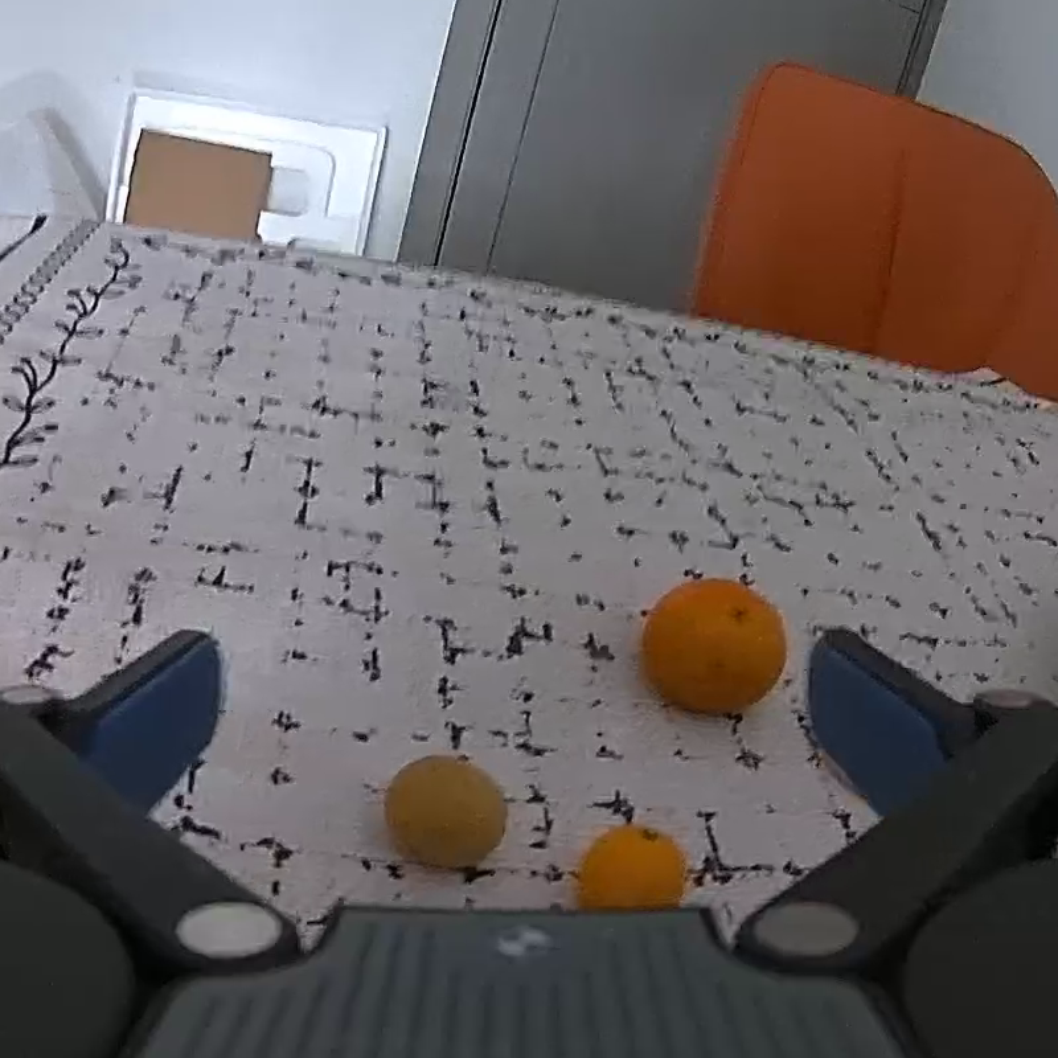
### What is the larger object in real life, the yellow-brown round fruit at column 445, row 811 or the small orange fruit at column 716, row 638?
the small orange fruit

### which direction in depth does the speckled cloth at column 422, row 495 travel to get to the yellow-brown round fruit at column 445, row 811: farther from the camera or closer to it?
closer

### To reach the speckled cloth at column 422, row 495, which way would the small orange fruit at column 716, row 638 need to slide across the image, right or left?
left

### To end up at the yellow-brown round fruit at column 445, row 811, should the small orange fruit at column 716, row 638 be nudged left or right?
left

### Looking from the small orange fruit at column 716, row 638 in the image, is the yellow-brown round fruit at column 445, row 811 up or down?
down

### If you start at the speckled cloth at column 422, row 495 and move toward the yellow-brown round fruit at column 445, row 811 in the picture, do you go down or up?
down

